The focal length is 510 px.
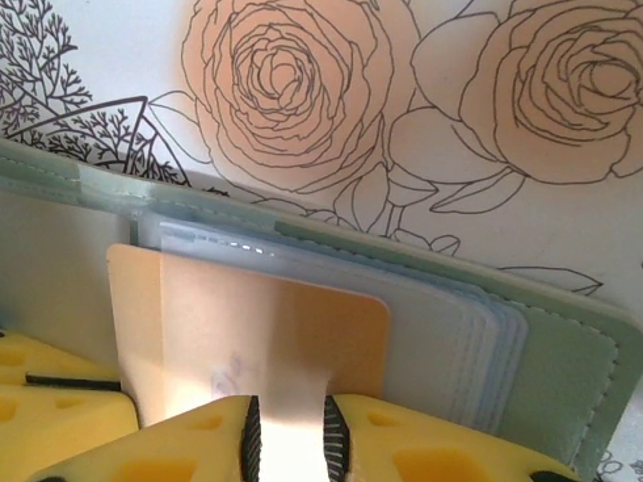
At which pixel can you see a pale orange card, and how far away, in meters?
[261,315], 0.091 meters

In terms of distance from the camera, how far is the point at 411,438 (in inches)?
2.91

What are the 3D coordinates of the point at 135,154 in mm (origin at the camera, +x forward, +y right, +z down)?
(97, -36, -17)

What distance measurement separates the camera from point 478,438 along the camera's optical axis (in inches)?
2.90

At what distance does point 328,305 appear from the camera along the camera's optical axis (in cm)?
8.6

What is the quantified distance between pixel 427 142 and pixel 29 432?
81 millimetres

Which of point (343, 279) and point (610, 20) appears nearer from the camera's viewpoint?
point (610, 20)

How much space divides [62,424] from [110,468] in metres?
0.032

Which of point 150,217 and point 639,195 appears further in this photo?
point 150,217

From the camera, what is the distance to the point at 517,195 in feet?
0.245

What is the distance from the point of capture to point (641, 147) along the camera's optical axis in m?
0.067

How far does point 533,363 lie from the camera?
79mm

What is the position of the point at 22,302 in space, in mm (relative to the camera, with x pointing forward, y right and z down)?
(119, -72, 15)

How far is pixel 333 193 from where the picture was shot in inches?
3.36

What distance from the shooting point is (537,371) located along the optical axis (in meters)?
0.079

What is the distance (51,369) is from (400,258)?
80 mm

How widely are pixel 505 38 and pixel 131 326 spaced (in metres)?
0.085

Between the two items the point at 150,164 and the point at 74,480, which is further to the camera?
the point at 150,164
